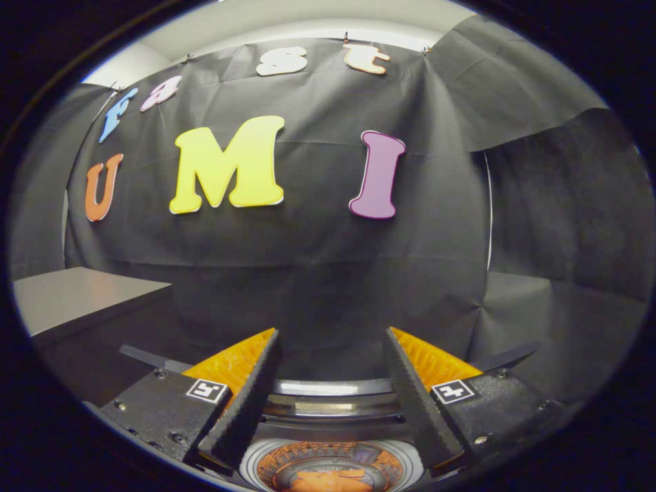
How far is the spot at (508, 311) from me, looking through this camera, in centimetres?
41.3 centimetres
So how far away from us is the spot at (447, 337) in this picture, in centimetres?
54.6 centimetres
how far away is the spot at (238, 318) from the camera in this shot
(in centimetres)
59.4 centimetres
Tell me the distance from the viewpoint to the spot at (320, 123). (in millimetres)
521 millimetres
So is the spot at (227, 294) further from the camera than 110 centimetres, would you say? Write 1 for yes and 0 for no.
0
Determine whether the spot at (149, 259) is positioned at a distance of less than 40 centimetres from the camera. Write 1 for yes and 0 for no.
0
